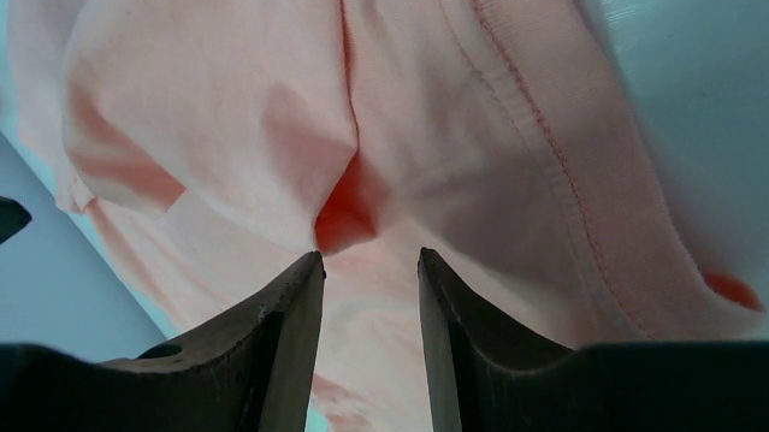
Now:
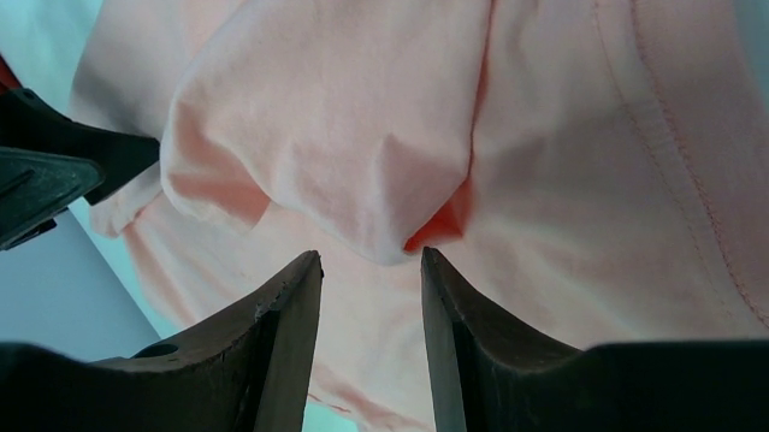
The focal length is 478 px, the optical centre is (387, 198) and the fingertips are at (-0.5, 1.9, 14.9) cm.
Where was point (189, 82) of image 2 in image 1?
[72, 57]
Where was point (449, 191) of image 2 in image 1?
[342, 167]
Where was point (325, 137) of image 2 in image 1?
[214, 115]
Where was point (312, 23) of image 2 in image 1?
out of view
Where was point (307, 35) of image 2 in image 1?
[174, 4]
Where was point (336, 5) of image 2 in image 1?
out of view
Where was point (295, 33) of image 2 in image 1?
[161, 2]
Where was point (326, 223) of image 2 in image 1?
[228, 204]
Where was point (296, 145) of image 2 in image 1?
[187, 123]
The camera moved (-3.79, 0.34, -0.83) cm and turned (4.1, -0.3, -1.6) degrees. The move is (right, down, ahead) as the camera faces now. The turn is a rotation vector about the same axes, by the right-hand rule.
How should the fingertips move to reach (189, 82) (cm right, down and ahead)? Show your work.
In image 1: (72, 57)
Lens distortion: small
Without the rotation = (72, 57) rotated by (-4.1, 0.3, 1.6) degrees = (85, 85)
Shift in x = 85 - 189 = -104 px
Pixels from centre = 85 - 387 = -302 px
Depth = (focal length · move right - pixels from centre · move ahead) / shift = (478 · (-3.79) - (-302) · (-0.83)) / (-104) = (-1811.62 - 250.66) / (-104) = -2062.28 / (-104) = 19.8 cm
Right of the camera = (x - centre x) · depth / focal length = (189 - 387) · 19.8 / 478 = -8.2 cm
Down from the camera = (y - centre y) · depth / focal length = (82 - 198) · 19.8 / 478 = -4.8 cm
From the fingertips = (right, down, depth) - fingertips = (-8.2, -4.8, 19.8) - (-0.5, 1.9, 14.9) = (-7.7, -6.7, 4.9) cm
If I closed now, would that point be between the fingertips? no
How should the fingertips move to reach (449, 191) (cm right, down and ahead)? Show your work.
In image 1: (342, 167)
Lens distortion: small
Without the rotation = (342, 167) rotated by (-4.1, 0.3, 1.6) degrees = (345, 200)
Shift in x = 345 - 449 = -104 px
Pixels from centre = 345 - 387 = -42 px
Depth = (focal length · move right - pixels from centre · move ahead) / shift = (478 · (-3.79) - (-42) · (-0.83)) / (-104) = (-1811.62 - 34.86) / (-104) = -1846.48 / (-104) = 17.8 cm
Right of the camera = (x - centre x) · depth / focal length = (449 - 387) · 17.8 / 478 = 2.3 cm
Down from the camera = (y - centre y) · depth / focal length = (191 - 198) · 17.8 / 478 = -0.3 cm
From the fingertips = (right, down, depth) - fingertips = (2.3, -0.3, 17.8) - (-0.5, 1.9, 14.9) = (2.8, -2.2, 2.9) cm
If I closed now, would that point be between the fingertips? no
